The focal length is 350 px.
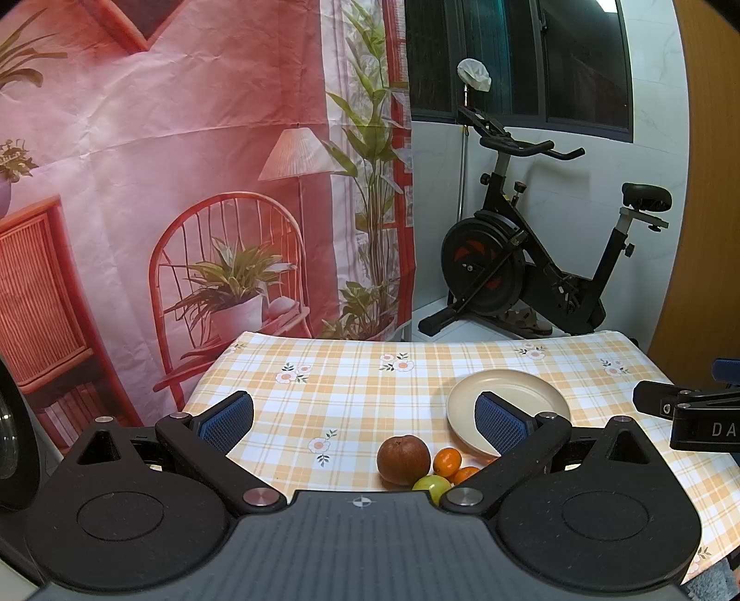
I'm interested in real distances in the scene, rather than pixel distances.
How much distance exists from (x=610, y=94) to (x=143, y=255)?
184.6 cm

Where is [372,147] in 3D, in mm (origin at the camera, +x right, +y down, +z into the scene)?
(28, -493, 944)

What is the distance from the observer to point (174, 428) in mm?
84

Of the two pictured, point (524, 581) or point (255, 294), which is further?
point (255, 294)

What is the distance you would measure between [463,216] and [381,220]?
90.9 centimetres

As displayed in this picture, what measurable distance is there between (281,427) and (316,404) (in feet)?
0.239

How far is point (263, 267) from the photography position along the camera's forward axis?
2.583 ft

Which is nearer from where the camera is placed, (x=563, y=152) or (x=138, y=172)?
(x=138, y=172)

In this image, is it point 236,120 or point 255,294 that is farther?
point 255,294

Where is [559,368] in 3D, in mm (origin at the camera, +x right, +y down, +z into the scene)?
(374, 104, 575)

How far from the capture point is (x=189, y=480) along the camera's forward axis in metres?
0.060

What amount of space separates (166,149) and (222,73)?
20.3 cm

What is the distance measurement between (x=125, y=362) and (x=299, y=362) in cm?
36.3

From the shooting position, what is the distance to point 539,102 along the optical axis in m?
1.347

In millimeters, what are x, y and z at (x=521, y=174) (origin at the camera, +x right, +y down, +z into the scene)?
(788, -689, 1494)

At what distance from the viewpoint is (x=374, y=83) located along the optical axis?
863 mm

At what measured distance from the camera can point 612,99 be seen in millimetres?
1033

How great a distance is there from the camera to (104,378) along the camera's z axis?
0.533 m

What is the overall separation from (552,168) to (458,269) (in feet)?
2.288

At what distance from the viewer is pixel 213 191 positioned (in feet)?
2.064

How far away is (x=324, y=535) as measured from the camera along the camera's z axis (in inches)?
1.97

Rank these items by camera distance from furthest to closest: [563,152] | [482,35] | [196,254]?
[482,35] → [563,152] → [196,254]

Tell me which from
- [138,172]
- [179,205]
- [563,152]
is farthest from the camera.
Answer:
[563,152]
